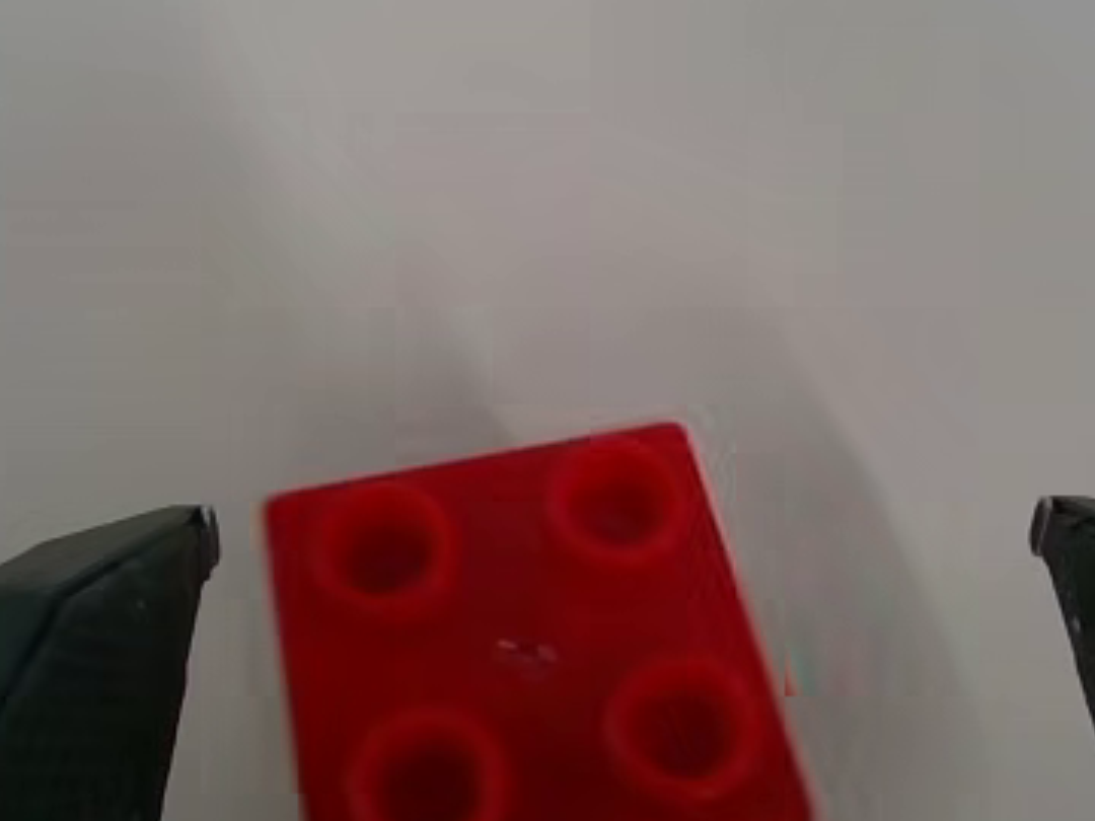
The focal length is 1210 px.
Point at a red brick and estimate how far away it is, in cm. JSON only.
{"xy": [530, 713], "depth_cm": 8.8}
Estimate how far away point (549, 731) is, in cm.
8.7
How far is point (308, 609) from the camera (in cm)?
9.2
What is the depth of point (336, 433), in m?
0.134
